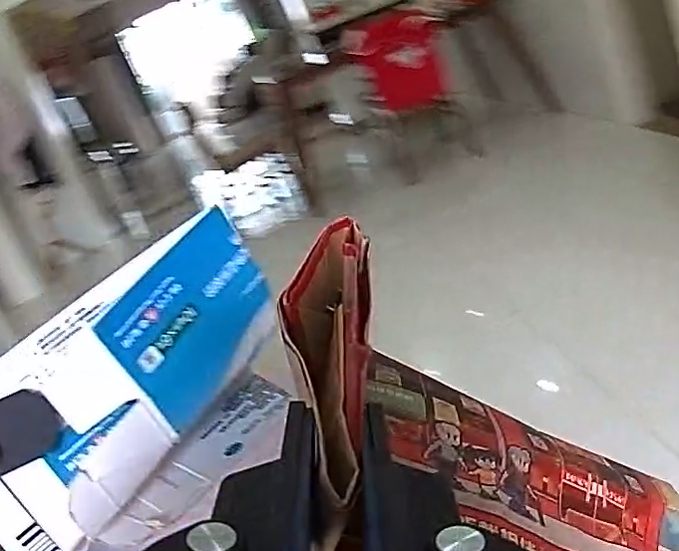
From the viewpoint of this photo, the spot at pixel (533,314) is 161 cm away.
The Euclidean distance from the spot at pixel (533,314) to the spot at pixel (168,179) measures 374 cm.
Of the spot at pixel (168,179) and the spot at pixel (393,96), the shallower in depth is the spot at pixel (393,96).
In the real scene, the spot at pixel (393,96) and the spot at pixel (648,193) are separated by 130 cm, point to point.
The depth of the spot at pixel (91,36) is 423 cm.
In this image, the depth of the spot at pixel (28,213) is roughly 416 cm.
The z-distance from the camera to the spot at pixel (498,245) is 205 cm.
